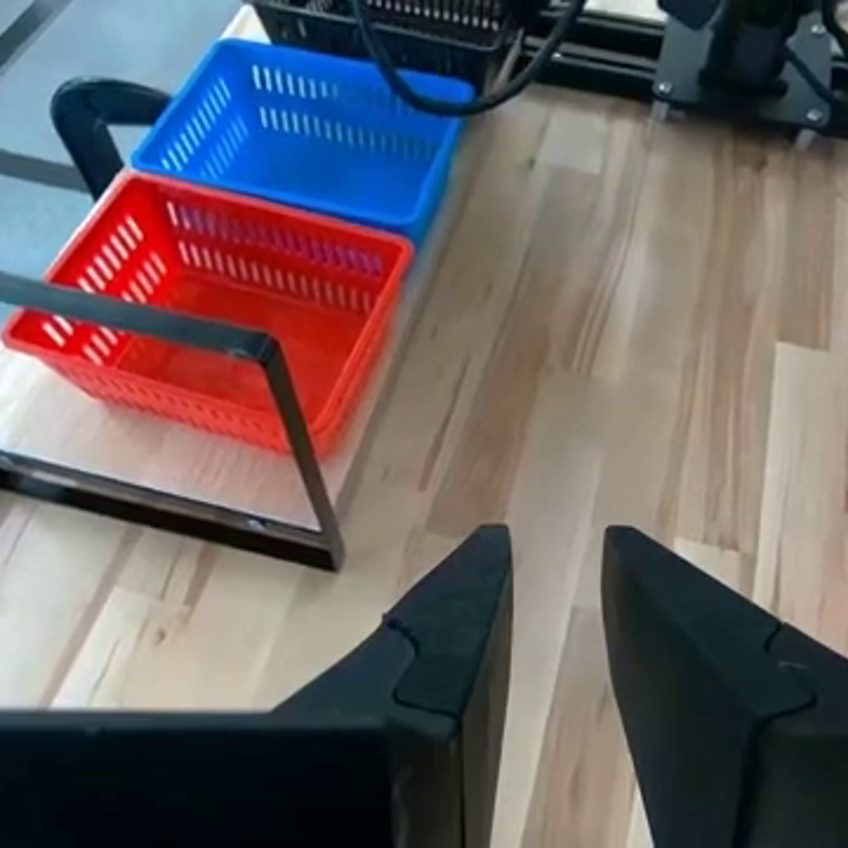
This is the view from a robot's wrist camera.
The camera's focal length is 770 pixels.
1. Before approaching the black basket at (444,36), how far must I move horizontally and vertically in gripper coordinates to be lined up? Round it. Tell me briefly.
Shift 4 centimetres to the left and 12 centimetres up.
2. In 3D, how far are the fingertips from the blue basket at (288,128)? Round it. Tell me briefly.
Around 44 centimetres, I'd say.
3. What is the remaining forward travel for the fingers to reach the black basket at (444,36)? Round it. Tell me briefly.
The black basket at (444,36): 40 centimetres.
